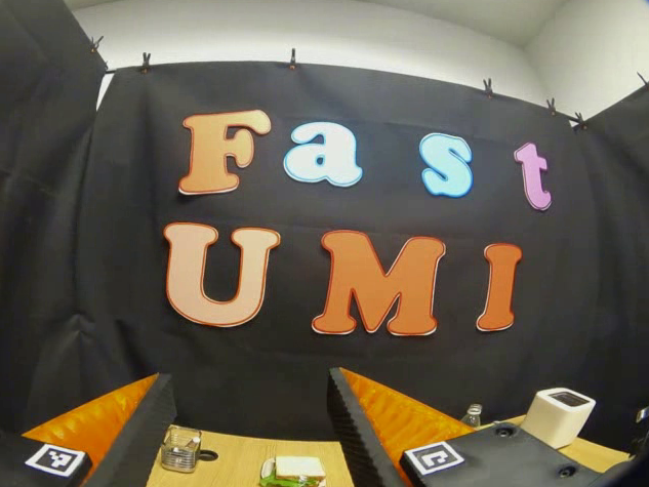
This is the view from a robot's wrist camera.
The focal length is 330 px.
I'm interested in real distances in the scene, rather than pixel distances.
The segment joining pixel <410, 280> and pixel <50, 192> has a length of 95.5 centimeters.
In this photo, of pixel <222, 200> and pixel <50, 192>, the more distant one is pixel <222, 200>.
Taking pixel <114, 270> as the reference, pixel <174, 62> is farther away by 22.1 centimeters.
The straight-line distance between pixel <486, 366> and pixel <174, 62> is 161.0 centimeters.
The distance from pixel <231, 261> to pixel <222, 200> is 19.3 centimeters.
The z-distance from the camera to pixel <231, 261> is 81.0 centimeters.
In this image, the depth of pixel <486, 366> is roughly 84.5 centimeters.
